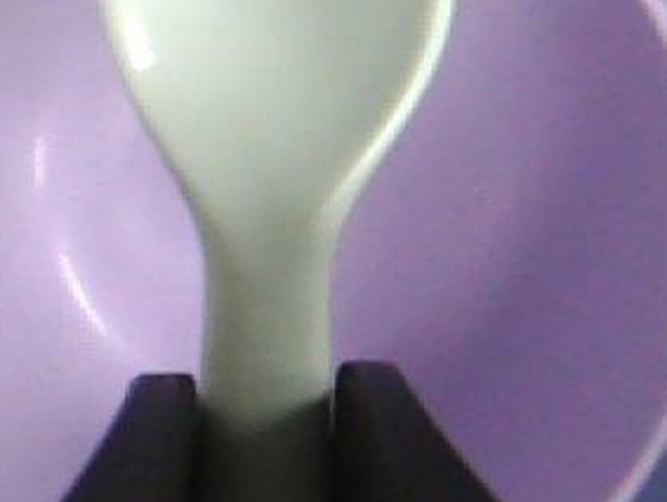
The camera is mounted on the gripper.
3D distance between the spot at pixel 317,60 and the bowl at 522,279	0.10 m
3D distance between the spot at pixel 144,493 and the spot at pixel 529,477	0.11 m
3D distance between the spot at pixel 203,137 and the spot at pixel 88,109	0.10 m
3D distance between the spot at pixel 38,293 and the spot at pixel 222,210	0.10 m
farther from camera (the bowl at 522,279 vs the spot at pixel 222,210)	The bowl at 522,279
